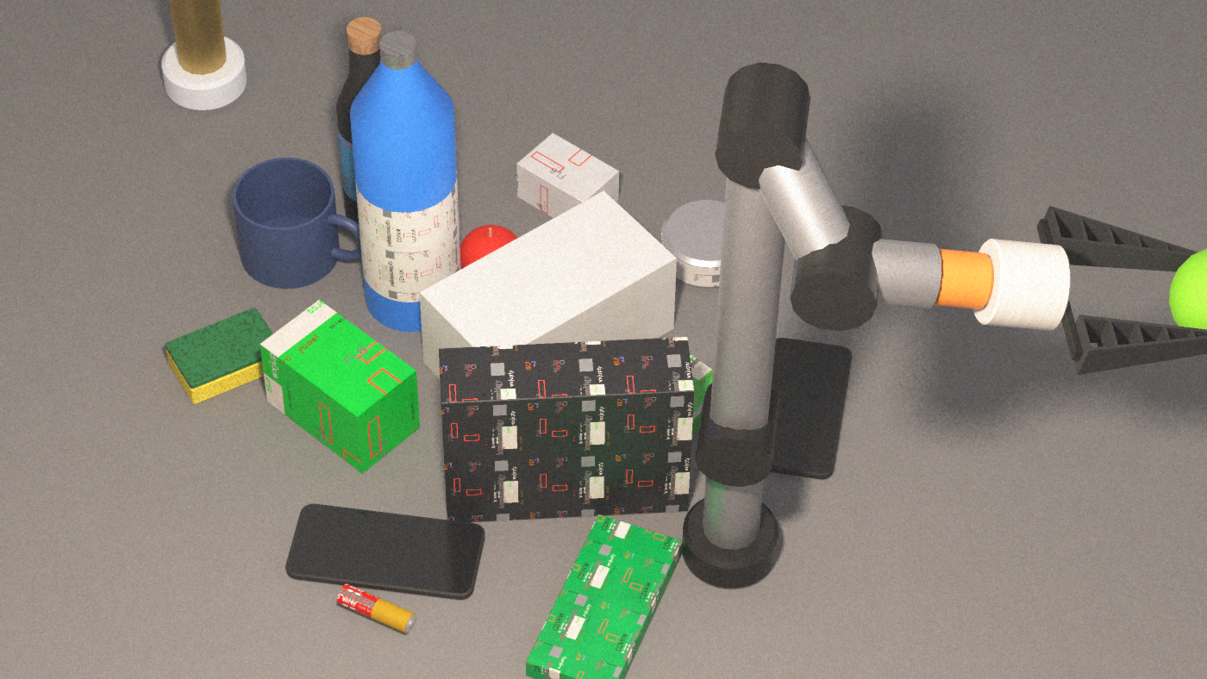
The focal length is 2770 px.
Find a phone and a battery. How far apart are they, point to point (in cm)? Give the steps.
Phone: pixel (386, 551), depth ≈ 232.1 cm
Battery: pixel (376, 608), depth ≈ 227.2 cm
Difference across the image ≈ 4.3 cm
Depth difference = 232.1 - 227.2 = 4.9 cm
Total distance = sqrt(difference across the image^2 + depth difference^2) = sqrt(4.3^2 + 4.9^2) = 6.5 cm
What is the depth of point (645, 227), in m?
2.582
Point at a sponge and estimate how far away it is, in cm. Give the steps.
Location: (219, 355)
Opposite edges: (176, 375), (265, 339)
Span in the image = sqrt((265 - 176)^2 + (375 - 339)^2) = 96 px
True span ≈ 8.5 cm
Depth = focal length * true span / span in the image = 2770 * 8.5 / 96 = 245.3 cm
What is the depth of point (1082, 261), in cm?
204.2
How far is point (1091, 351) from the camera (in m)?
1.949
